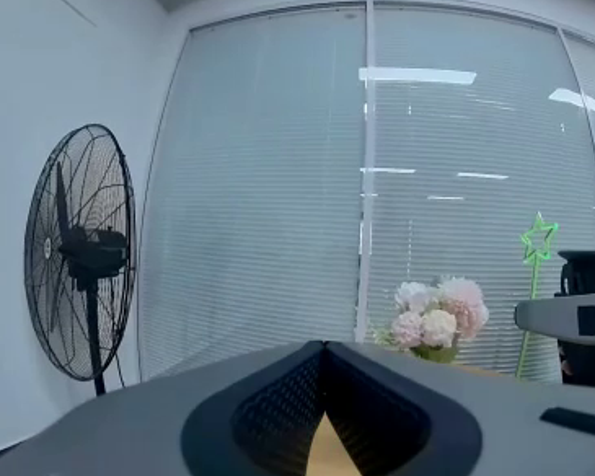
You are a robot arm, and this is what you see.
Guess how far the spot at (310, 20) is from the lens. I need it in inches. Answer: ~40.6 in.
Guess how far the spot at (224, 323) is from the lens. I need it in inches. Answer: ~41.8 in.
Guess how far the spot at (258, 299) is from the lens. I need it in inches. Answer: ~40.3 in.
